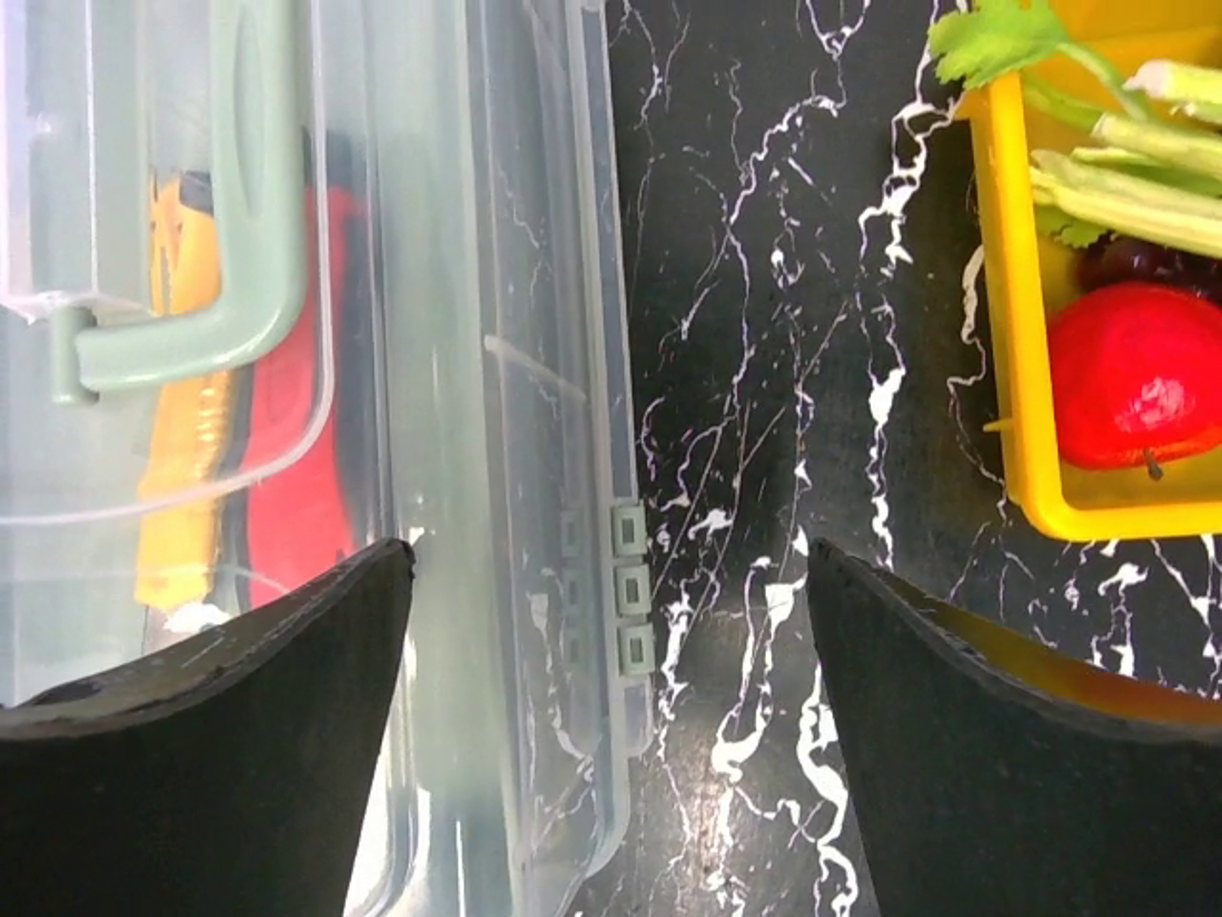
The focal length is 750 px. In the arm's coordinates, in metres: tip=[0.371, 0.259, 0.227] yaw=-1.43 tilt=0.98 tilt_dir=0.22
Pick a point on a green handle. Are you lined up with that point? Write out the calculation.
Green handle: pixel (231, 251)
Going straight down, the gripper lands at: (671, 553)
Offset right in the image ≈ -0.082 m
Offset up in the image ≈ 0.068 m
Image right, in the arm's axes = (cos(yaw), sin(yaw)) = (cos(-1.43), sin(-1.43)) = (0.140, -0.990)
Image up, in the arm's axes = (-sin(yaw), cos(yaw)) = (0.990, 0.140)
Move = offset right * image right + offset up * image up = -0.082 * (0.140, -0.990) + 0.068 * (0.990, 0.140) = (0.056, 0.091) m
Target = tip + move = (0.371, 0.259) + (0.056, 0.091) = (0.427, 0.350) m
Length of the move = sqrt(0.056^2 + 0.091^2) = 0.107 m
Lined up (within 0.02 m)? 0.107 >= 0.02, so no
